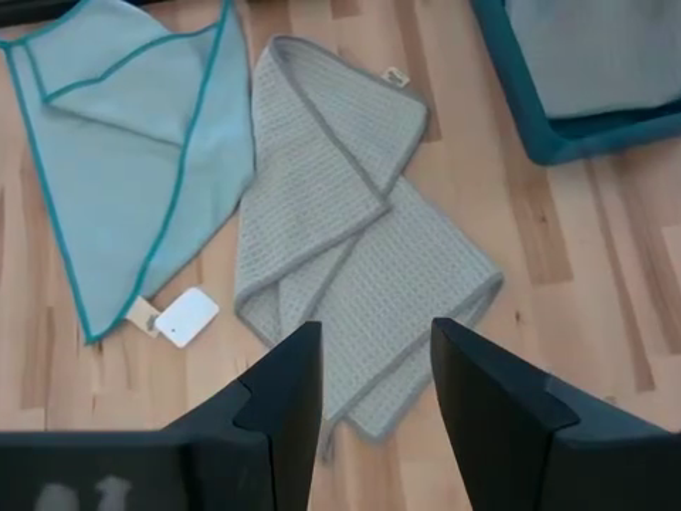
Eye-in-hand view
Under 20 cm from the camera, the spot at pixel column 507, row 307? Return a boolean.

False

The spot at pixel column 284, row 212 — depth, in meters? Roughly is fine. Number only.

0.43

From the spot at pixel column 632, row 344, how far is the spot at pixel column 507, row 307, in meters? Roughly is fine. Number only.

0.11

